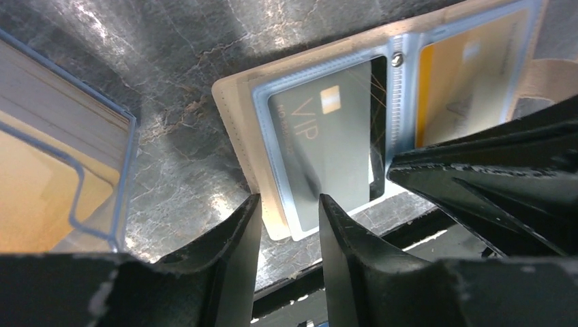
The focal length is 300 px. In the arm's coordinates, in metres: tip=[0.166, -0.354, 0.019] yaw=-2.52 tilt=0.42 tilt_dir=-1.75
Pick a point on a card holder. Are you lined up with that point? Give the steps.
Card holder: at (300, 166)
Where the gripper would land: (289, 201)
Gap right in the picture ~ 0.005 m
Gap up in the picture ~ 0.021 m
Picture right, in the arm's axes = (cos(yaw), sin(yaw)) = (cos(-2.52), sin(-2.52)) = (-0.813, -0.582)
Picture up, in the arm's axes = (-sin(yaw), cos(yaw)) = (0.582, -0.813)
Move = gap right * picture right + gap up * picture up = 0.005 * (-0.813, -0.582) + 0.021 * (0.582, -0.813) = (0.008, -0.020) m
Goal = tip + move = (0.166, -0.354) + (0.008, -0.020) = (0.174, -0.374) m
Distance to move = sqrt(0.008**2 + (-0.020)**2) = 0.022 m
Lined up (within 0.02 m)? 0.022 >= 0.02, so no
